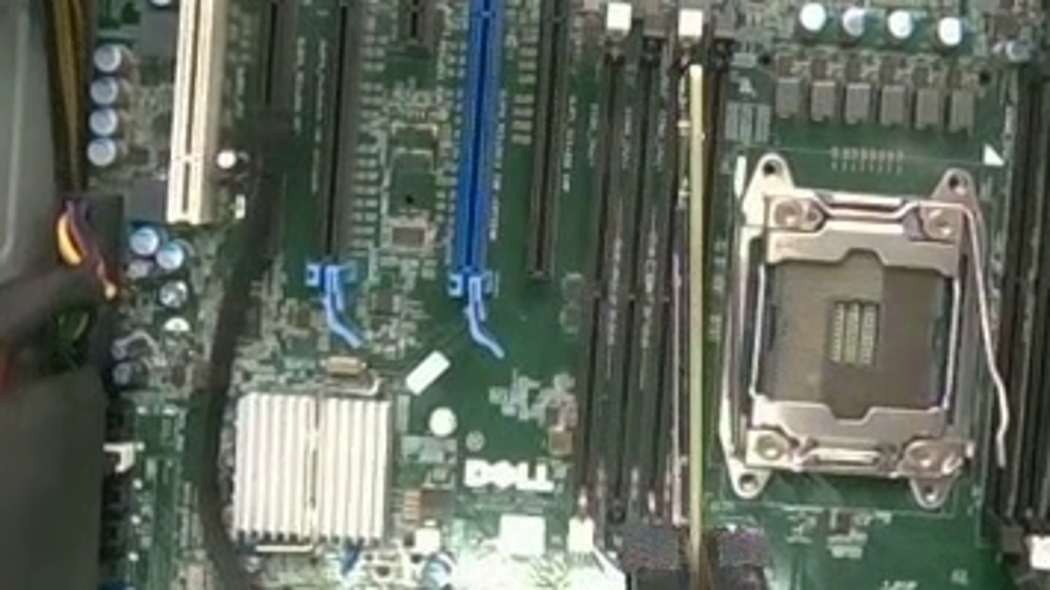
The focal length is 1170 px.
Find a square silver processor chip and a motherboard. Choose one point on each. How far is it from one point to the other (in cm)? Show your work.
Square silver processor chip: pixel (847, 379), depth ≈ 34.9 cm
Motherboard: pixel (724, 187), depth ≈ 34.9 cm
Offset in the image plane ≈ 6.9 cm
Depth offset = 34.9 - 34.9 = 0.0 cm
Distance = √(offset in the image plane² + depth offset²) = √(6.9² + 0.0²) = 6.9 cm
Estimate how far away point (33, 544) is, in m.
0.285
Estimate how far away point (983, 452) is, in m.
0.352
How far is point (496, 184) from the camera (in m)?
0.346
